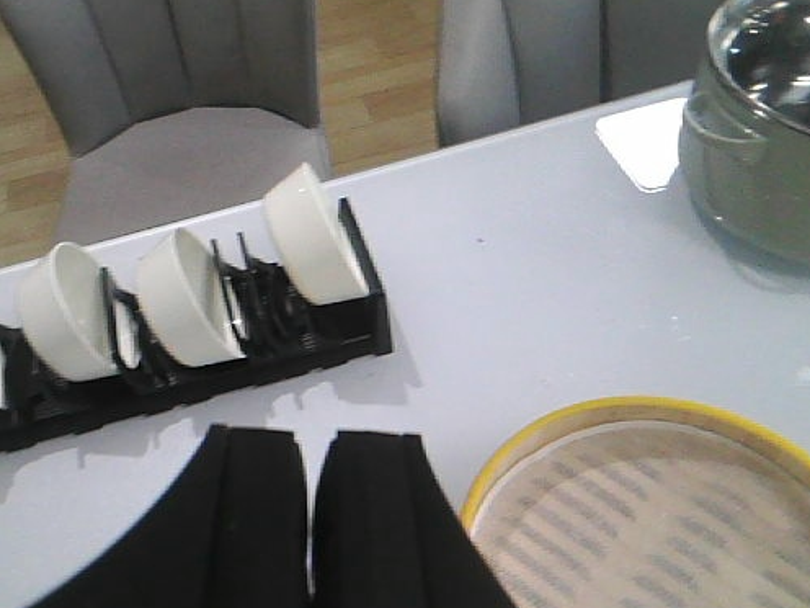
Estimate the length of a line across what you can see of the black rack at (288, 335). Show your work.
Actual span ≈ 12.9 cm
Edges: (108, 272), (147, 414)
Span in pixels = sqrt((147 - 108)^2 + (414 - 272)^2) = 147 px
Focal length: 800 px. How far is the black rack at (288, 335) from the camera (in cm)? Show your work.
Depth = focal length * actual span / span in pixels = 800 * 12.9 / 147 = 70.2 cm
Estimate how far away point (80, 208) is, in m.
1.34
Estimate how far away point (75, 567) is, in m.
0.60
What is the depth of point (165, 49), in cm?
139.9
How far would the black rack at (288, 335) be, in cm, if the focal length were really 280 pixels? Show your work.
Depth = focal length * actual span / span in pixels = 280 * 12.9 / 147 = 24.6 cm
